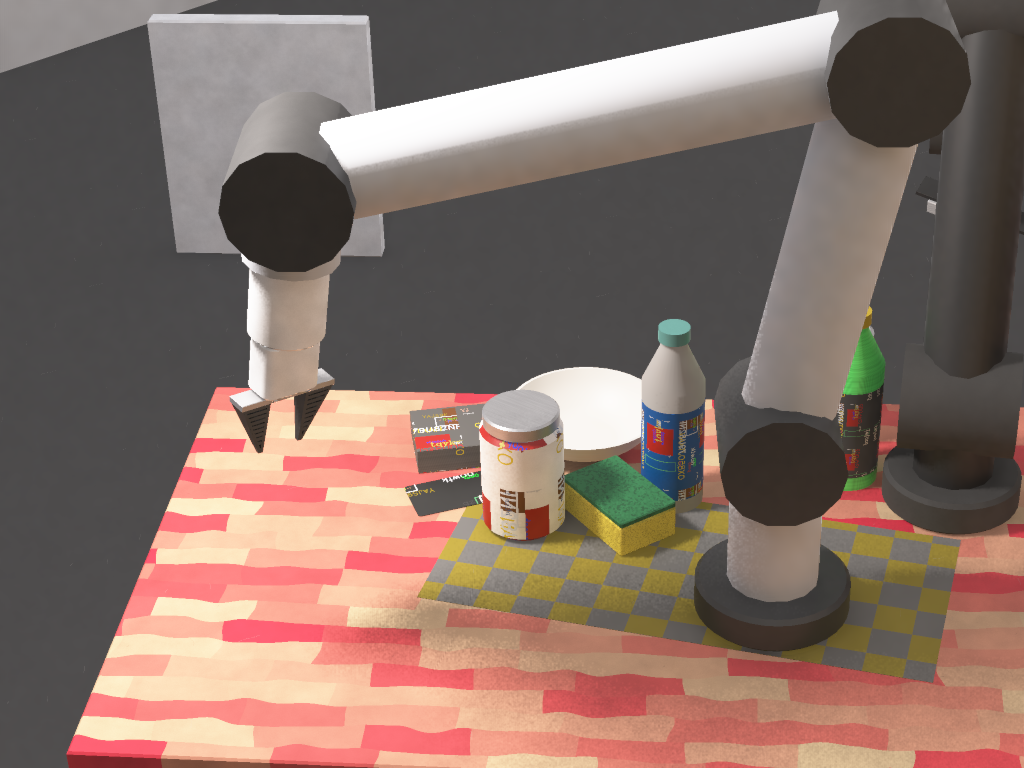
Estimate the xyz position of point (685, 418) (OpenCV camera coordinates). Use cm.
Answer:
(16.3, 3.2, 191.6)

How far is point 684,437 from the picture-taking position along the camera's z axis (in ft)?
6.32

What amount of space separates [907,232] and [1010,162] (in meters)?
2.38

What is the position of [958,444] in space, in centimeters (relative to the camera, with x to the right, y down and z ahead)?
(41.6, 5.6, 189.7)

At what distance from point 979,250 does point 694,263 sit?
7.367 feet

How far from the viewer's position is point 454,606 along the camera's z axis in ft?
6.10

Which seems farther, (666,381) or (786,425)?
(666,381)

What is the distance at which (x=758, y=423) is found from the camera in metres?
1.69

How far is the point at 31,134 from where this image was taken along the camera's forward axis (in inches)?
185.55

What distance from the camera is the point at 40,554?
3308mm

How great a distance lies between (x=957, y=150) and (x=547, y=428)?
449mm

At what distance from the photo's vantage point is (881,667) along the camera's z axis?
1.77 meters

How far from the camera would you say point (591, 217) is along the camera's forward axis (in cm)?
427.5

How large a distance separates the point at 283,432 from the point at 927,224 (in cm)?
238.9

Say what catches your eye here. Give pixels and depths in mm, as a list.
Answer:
- box (446, 438): 2046 mm
- bottle (674, 418): 1914 mm

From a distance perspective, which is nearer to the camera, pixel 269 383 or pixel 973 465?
pixel 269 383

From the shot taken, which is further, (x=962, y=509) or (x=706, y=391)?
(x=706, y=391)

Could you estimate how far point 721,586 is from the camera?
1.81 metres
